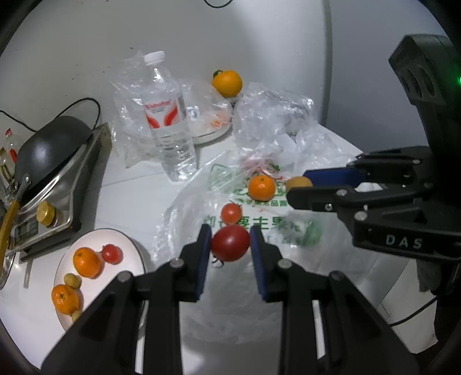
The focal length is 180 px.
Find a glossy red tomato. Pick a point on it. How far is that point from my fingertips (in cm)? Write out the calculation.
Where the fingertips would meet: pixel (229, 232), depth ≈ 13.1 cm
Glossy red tomato: pixel (230, 243), depth ≈ 11.0 cm
Ahead = object depth − fingertip depth = 11.0 − 13.1 = -2.1 cm
Right of the fingertips ≈ 0.1 cm
Down from the fingertips ≈ 0.2 cm
Straight-line distance = √(ahead² + right² + down²) = √((-2.1)² + 0.1² + 0.2²) = 2.1 cm
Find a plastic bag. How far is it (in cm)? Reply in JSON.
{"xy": [234, 299], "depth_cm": 16.2}
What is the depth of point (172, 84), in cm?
22.0
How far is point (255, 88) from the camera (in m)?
0.270
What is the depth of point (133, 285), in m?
0.062
